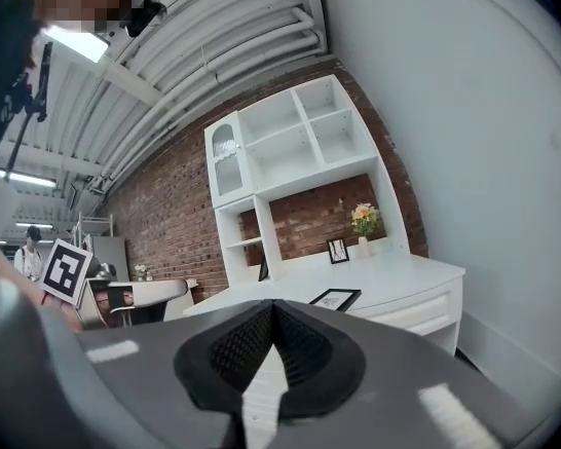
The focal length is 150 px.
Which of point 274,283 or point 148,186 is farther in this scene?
point 148,186

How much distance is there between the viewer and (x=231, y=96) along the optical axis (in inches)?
51.34

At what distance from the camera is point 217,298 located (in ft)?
2.211

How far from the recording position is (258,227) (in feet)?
3.777

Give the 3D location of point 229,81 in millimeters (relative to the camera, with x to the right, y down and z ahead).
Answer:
(-478, -1386, 1133)

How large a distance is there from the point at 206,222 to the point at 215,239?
0.188 m

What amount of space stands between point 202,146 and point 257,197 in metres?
1.030

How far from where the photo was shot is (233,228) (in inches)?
40.69

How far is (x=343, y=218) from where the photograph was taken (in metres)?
1.000

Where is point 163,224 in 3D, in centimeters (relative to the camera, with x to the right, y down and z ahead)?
(-128.5, 0.3, 146.1)

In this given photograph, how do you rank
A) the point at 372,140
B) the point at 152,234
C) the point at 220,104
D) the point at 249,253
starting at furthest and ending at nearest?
1. the point at 152,234
2. the point at 220,104
3. the point at 249,253
4. the point at 372,140

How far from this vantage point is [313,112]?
0.995 metres

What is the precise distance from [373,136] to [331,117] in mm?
446

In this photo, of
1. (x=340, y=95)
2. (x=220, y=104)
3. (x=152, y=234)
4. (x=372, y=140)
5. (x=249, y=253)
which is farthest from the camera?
(x=152, y=234)

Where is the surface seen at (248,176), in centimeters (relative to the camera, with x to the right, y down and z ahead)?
(-18.3, -27.5, 84.6)

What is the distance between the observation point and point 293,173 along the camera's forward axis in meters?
1.024

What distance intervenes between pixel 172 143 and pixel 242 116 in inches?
48.40

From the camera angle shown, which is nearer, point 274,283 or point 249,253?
point 274,283

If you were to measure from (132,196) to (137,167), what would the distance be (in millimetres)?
451

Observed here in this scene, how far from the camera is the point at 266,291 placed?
0.661 meters

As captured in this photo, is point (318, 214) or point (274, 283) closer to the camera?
point (274, 283)

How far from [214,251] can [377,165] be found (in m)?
1.321

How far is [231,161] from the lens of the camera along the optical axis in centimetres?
89.4
